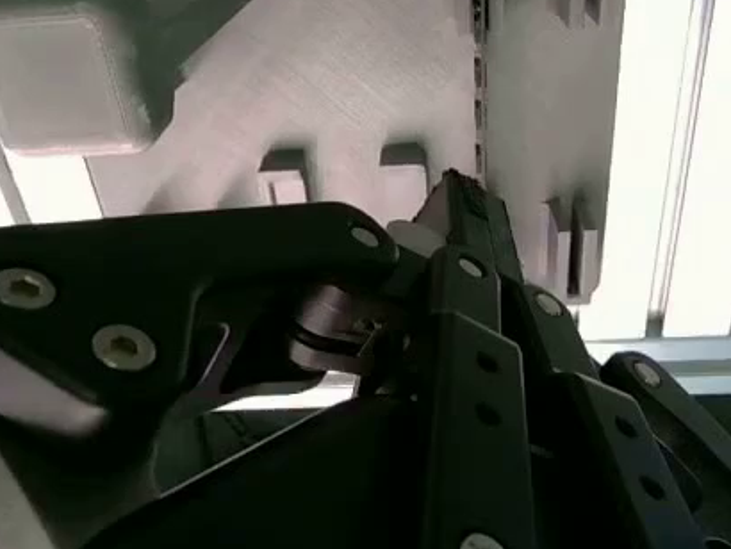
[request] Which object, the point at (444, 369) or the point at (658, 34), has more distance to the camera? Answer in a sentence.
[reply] It's the point at (658, 34).
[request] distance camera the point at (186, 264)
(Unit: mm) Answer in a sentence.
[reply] It's about 94mm away.
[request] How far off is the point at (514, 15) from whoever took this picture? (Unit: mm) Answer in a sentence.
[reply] It's roughly 242mm from the lens.
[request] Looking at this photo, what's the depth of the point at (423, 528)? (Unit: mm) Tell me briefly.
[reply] 67mm.
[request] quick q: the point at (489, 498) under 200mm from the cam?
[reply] Yes
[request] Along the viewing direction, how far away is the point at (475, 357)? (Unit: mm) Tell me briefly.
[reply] Close to 95mm.
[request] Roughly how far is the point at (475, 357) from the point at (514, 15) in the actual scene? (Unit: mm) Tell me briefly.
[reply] Roughly 183mm.
